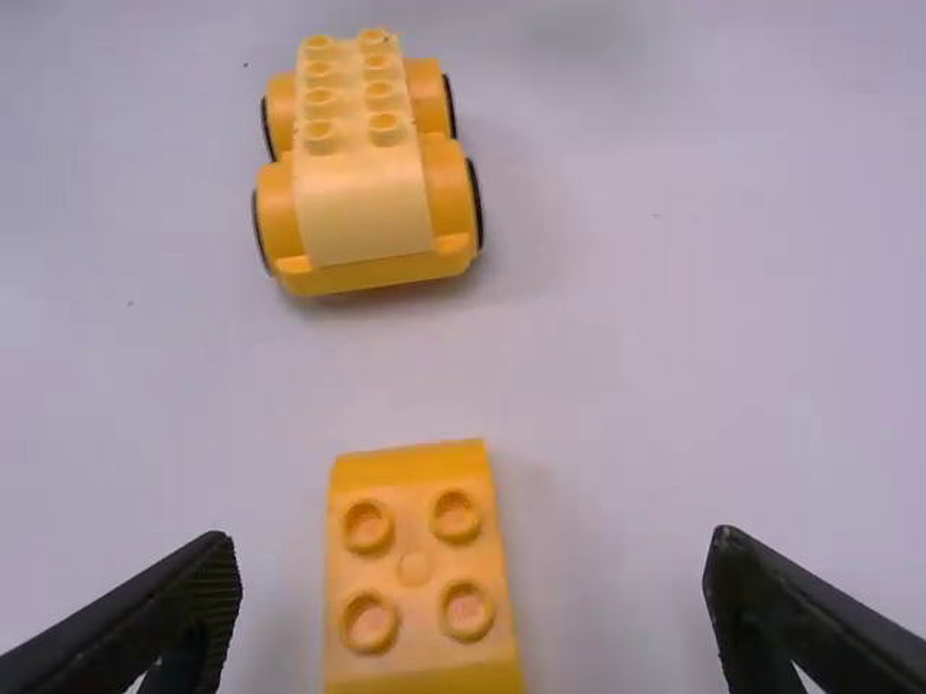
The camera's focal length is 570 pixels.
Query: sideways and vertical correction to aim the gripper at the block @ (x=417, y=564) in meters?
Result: left 0.009 m, then down 0.002 m
